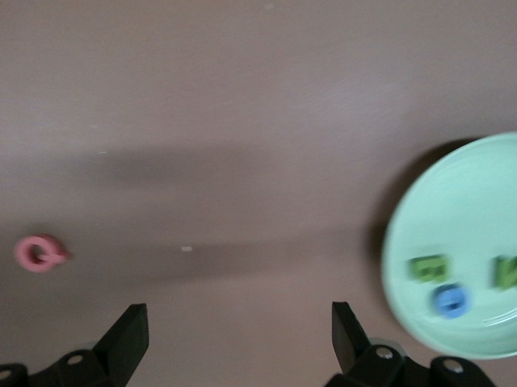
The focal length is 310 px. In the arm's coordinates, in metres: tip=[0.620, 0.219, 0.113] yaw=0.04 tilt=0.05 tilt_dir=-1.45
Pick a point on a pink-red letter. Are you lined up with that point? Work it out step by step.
Pink-red letter: pixel (38, 253)
Spot straight below the gripper: (246, 241)
Offset right in the image ≈ -0.183 m
Offset up in the image ≈ -0.008 m
Image right, in the arm's axes = (cos(yaw), sin(yaw)) = (cos(0.04), sin(0.04)) = (0.999, 0.040)
Image up, in the arm's axes = (-sin(yaw), cos(yaw)) = (-0.040, 0.999)
Move = offset right × image right + offset up × image up = -0.183 × (0.999, 0.040) + (-0.008) × (-0.040, 0.999) = (-0.182, -0.015) m
New position = tip + move = (0.620, 0.219) + (-0.182, -0.015) = (0.438, 0.204) m
Length of the move = √((-0.182)² + (-0.015)²) = 0.183 m
Lined up (within 0.02 m)? 0.183 ≥ 0.02, so no
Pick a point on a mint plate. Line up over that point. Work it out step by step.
Mint plate: pixel (468, 193)
Spot straight below the gripper: (246, 241)
Offset right in the image ≈ 0.194 m
Offset up in the image ≈ 0.039 m
Image right, in the arm's axes = (cos(yaw), sin(yaw)) = (cos(0.04), sin(0.04)) = (0.999, 0.040)
Image up, in the arm's axes = (-sin(yaw), cos(yaw)) = (-0.040, 0.999)
Move = offset right × image right + offset up × image up = 0.194 × (0.999, 0.040) + 0.039 × (-0.040, 0.999) = (0.192, 0.047) m
New position = tip + move = (0.620, 0.219) + (0.192, 0.047) = (0.812, 0.266) m
Length of the move = √(0.192² + 0.047²) = 0.198 m
Lined up before moving (within 0.02 m)? 0.198 ≥ 0.02, so no
